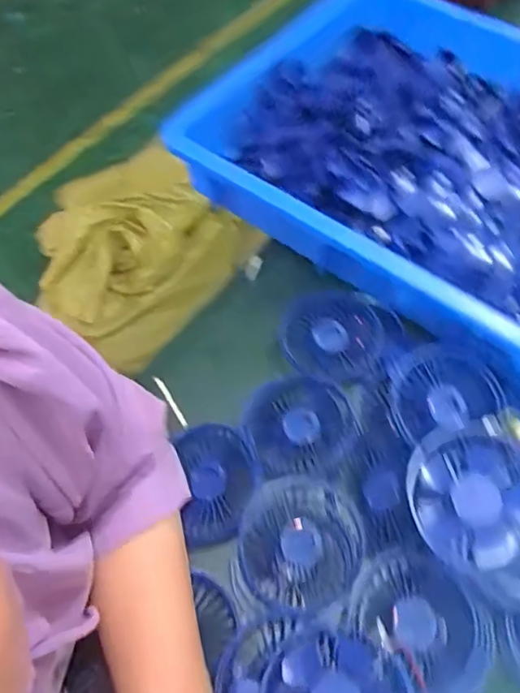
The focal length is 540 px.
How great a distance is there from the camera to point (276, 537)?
388 mm

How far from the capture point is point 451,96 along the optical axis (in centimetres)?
57.6

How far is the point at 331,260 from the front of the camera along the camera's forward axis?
1.614 feet

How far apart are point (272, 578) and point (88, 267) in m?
0.920

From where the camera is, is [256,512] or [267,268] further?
[267,268]

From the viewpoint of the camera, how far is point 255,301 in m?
0.533

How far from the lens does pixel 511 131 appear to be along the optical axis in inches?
22.57

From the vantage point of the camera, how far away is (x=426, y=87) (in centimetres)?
57.9

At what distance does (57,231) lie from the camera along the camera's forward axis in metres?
1.125

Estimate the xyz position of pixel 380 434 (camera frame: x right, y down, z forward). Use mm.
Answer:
(100, 73, 450)

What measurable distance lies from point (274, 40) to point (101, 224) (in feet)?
2.091

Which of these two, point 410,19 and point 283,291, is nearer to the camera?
point 283,291

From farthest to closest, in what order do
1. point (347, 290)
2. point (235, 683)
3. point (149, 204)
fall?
point (149, 204), point (347, 290), point (235, 683)

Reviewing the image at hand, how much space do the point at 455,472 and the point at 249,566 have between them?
15.5cm

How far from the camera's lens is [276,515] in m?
0.397

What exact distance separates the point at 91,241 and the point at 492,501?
980mm

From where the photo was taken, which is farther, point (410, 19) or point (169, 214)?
point (169, 214)

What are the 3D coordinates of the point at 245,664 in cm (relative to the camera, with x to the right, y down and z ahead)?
(-0.9, 20.0, 33.9)

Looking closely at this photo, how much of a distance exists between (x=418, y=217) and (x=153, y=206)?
2.406 ft

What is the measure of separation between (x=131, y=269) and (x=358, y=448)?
2.719 ft

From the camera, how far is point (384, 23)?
0.596 metres

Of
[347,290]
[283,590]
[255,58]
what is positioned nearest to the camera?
[283,590]

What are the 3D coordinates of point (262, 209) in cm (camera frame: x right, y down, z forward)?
(0.3, -13.1, 51.9)
